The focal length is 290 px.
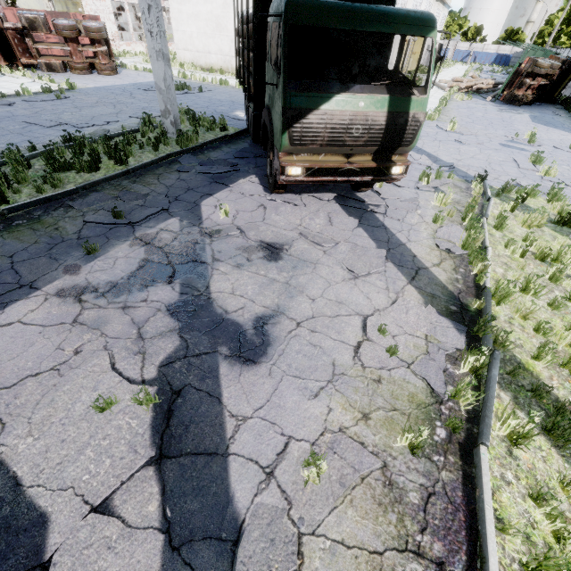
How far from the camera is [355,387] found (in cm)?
359

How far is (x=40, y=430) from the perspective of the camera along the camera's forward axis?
2.98 m

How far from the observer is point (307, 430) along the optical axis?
3.16 metres

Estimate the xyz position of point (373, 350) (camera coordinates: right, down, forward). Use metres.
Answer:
(1.22, 0.90, 3.98)

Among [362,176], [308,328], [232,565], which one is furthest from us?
[362,176]

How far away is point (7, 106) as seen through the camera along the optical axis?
12391mm

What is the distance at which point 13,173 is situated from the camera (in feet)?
23.2

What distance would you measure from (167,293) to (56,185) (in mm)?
5111

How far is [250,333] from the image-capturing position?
411cm

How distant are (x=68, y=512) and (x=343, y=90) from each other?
6.80 metres

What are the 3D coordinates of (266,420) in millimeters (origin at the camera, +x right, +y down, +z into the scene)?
(-216, 1522, 3215)

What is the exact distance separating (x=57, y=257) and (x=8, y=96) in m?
15.3

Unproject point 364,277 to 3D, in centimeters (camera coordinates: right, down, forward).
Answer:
(144, -14, 522)

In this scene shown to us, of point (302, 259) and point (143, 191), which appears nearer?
point (302, 259)

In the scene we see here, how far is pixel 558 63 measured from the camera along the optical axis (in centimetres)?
2058

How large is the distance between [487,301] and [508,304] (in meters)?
0.49

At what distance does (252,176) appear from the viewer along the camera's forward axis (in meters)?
8.41

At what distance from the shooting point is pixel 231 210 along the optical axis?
6656 mm

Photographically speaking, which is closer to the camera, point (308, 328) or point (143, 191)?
point (308, 328)

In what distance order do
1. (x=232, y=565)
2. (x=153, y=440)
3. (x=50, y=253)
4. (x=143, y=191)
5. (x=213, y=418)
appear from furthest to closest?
(x=143, y=191) > (x=50, y=253) > (x=213, y=418) > (x=153, y=440) > (x=232, y=565)

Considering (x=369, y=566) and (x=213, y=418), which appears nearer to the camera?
(x=369, y=566)

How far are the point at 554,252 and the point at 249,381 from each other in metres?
7.25

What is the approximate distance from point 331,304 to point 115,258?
395 centimetres
